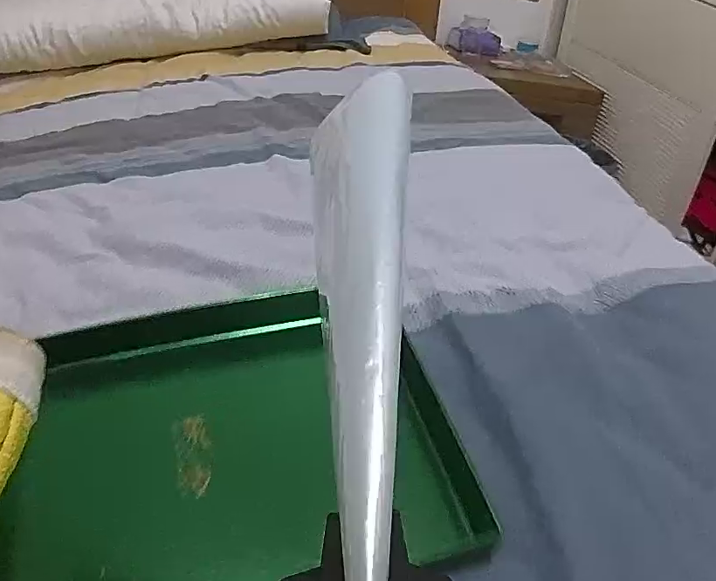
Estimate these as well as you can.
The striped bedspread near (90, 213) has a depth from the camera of 0.499 metres.
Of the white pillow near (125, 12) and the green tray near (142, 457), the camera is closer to the green tray.
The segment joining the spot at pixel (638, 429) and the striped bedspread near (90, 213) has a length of 0.514 metres.
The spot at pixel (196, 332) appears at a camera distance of 0.357 metres.
